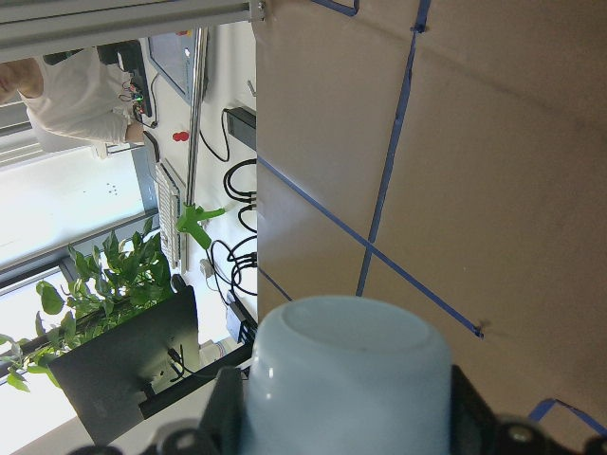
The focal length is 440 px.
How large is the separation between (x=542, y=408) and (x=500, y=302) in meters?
0.11

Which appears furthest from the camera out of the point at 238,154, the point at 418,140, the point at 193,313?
the point at 193,313

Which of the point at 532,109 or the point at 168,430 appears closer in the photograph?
the point at 168,430

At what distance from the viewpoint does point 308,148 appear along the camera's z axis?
55.8 centimetres

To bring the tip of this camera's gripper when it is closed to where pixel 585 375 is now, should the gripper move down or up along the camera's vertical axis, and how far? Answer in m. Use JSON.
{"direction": "down", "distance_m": 0.069}

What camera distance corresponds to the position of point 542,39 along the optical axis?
301 millimetres

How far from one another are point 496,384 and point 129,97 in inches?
44.45

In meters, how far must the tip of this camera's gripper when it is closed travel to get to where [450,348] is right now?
0.38

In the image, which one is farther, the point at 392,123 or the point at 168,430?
the point at 392,123

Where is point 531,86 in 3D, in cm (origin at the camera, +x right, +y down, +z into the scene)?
(16.3, -10.2, 31.8)

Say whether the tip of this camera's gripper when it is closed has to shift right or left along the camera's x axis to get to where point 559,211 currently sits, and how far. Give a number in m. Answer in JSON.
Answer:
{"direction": "right", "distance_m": 0.183}

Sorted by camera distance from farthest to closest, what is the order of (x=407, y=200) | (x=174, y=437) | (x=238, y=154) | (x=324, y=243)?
(x=238, y=154) → (x=324, y=243) → (x=407, y=200) → (x=174, y=437)

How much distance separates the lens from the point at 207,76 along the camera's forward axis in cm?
84.3

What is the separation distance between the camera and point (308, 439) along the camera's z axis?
0.12 metres

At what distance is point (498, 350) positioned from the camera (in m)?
0.44

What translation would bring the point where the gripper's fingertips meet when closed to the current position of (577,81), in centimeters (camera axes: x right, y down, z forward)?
(17.1, -15.5, 13.4)

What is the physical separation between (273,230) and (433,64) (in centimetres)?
40.9

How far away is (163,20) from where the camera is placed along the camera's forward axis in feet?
1.41

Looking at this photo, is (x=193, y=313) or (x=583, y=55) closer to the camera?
(x=583, y=55)

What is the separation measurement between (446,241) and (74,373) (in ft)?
2.67

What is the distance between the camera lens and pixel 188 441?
0.11 meters

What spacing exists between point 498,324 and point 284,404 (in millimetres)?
365

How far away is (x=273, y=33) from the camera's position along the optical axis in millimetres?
520

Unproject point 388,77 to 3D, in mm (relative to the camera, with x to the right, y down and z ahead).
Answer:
(78, -142, 416)

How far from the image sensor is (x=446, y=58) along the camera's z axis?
0.36m

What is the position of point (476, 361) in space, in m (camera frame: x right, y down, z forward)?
(0.183, 0.144, 0.471)

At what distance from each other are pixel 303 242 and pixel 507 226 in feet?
1.09
